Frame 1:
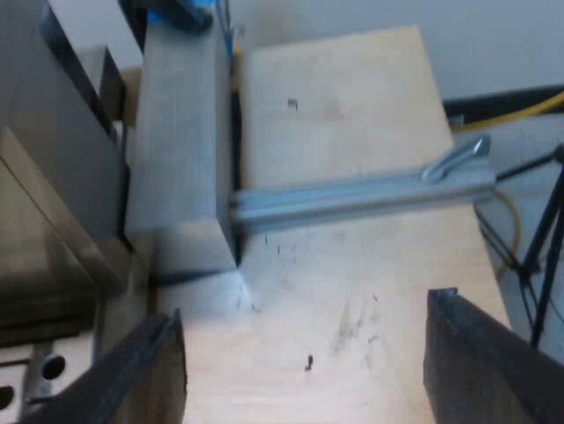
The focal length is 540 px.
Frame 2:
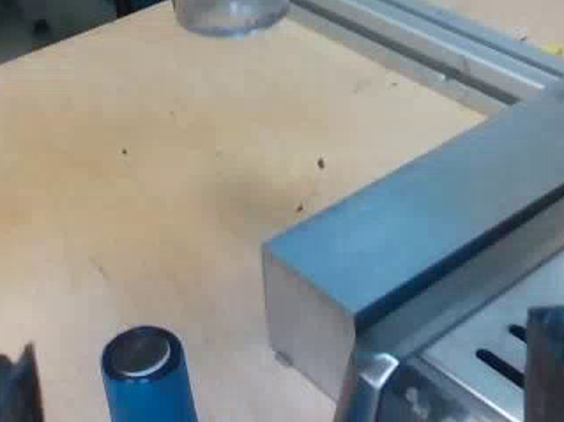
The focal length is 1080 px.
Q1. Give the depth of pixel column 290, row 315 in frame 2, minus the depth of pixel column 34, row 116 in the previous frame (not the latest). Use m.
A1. 0.058 meters

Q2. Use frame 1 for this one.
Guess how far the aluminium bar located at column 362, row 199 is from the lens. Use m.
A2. Approximately 0.491 meters

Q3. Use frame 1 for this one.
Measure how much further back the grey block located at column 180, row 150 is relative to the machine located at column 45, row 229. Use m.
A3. Approximately 0.108 meters

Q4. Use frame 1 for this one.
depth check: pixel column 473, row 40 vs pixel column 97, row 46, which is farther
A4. Pixel column 473, row 40

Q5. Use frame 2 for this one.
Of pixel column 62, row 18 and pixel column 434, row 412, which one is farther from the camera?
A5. Pixel column 62, row 18

